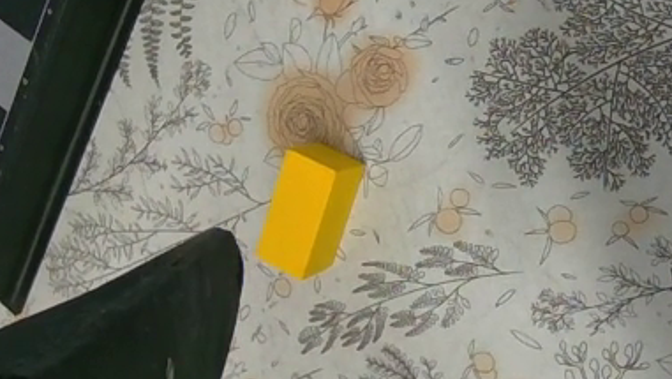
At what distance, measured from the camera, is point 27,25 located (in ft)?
1.185

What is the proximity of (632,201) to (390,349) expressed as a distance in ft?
0.405

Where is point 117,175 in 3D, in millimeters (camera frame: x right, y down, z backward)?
(-105, -8, -399)

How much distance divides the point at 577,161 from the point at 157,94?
0.203 metres

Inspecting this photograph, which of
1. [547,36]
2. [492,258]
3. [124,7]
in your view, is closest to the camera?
[547,36]

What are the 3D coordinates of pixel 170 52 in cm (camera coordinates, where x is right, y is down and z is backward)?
(-7.5, -6.5, -37.1)

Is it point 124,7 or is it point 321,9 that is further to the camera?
point 124,7

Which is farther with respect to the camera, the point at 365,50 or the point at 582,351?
the point at 365,50

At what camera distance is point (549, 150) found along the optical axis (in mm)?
285

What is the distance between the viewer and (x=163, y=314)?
0.117 meters

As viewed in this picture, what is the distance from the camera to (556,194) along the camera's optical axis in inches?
11.25

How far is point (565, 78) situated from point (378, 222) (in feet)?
0.332

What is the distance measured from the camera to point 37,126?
377mm

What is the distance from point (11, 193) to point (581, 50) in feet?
0.904

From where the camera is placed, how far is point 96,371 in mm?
98

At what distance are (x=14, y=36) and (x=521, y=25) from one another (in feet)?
0.749

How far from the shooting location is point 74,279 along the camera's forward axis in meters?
0.424

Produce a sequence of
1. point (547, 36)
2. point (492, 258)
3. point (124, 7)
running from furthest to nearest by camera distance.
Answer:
point (124, 7) > point (492, 258) > point (547, 36)

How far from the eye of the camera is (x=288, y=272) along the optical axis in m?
0.325

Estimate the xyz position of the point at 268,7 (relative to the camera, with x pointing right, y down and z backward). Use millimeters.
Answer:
(-28, -80, -340)

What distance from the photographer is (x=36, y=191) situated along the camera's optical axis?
1.327 ft

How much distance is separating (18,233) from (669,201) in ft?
1.038

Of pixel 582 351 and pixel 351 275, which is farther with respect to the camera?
pixel 351 275
